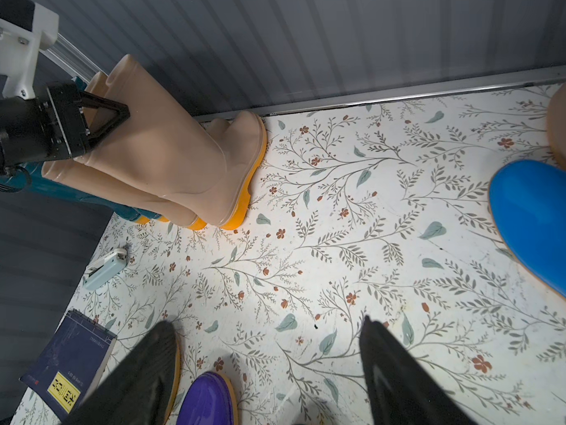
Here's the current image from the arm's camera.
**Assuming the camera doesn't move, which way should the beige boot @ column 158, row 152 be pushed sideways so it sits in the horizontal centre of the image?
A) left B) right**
B

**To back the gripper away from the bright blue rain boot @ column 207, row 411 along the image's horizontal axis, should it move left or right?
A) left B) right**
B

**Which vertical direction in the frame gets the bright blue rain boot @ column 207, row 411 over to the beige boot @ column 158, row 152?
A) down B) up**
B

